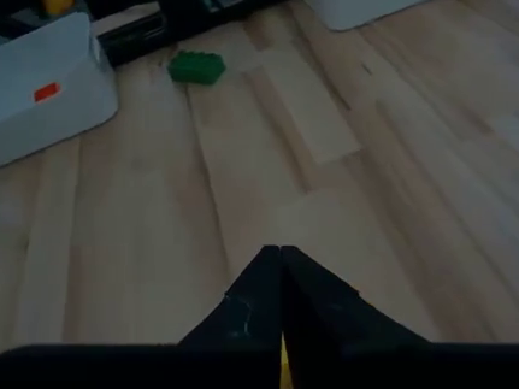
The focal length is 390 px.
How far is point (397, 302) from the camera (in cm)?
24.7
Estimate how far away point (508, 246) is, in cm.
25.0
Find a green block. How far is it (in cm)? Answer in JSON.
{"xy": [196, 66], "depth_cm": 45.7}
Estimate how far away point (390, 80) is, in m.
0.380
